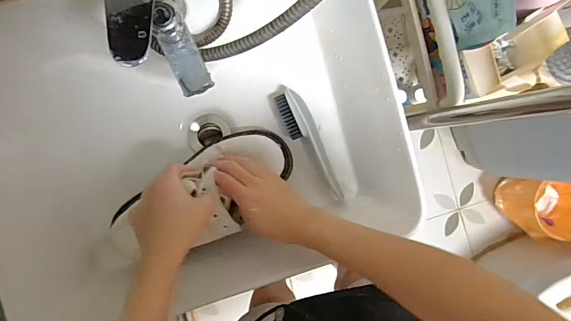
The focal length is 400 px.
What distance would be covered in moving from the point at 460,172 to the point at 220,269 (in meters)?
1.014

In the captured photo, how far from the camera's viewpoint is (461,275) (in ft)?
1.034

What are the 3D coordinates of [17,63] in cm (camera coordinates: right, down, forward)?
(-28.9, -10.6, 44.7)

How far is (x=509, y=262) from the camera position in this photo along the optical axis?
123.8 centimetres

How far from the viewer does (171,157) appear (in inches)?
22.05

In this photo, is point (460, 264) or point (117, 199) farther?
point (117, 199)

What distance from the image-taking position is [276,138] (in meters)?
0.533

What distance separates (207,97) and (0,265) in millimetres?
294

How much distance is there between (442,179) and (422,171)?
68mm

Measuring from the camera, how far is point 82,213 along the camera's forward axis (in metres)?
0.515

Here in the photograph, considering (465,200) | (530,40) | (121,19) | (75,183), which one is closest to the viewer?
(121,19)

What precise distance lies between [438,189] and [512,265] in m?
0.320

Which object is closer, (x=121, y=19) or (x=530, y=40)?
(x=121, y=19)

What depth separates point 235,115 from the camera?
563 millimetres

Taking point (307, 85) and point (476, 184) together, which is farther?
point (476, 184)

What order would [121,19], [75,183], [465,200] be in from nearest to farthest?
[121,19] < [75,183] < [465,200]

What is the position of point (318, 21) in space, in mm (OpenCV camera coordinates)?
(46, -191, 536)

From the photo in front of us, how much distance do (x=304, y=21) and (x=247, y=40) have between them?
7.93 inches

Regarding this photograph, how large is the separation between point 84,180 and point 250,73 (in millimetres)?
251

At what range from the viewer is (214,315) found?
1.221 meters

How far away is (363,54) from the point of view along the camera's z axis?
485 mm

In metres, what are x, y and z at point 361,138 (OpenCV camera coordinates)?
(0.102, -0.029, 0.528)

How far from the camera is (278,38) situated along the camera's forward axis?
0.550 m
